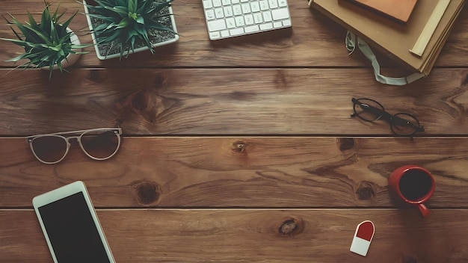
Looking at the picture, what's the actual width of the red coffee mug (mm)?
60 mm

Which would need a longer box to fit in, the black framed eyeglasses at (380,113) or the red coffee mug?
the black framed eyeglasses

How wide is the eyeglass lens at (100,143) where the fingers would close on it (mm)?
59 mm

